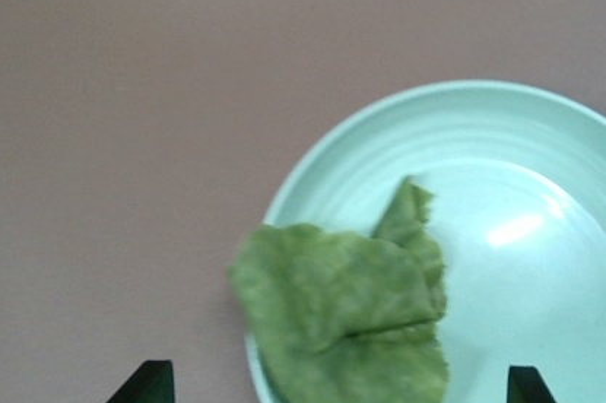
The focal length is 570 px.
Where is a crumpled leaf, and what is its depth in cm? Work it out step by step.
Position in the image: (351, 326)
Edges: (268, 378), (440, 320)
Span in pixels = √((440 − 268)² + (378 − 320)²) = 182 px
Actual span ≈ 7.7 cm
Distance = focal length × actual span / span in pixels = 570 × 7.7 / 182 = 24.1 cm
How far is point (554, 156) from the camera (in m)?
0.27
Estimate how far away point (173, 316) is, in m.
0.27
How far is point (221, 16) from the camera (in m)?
0.31
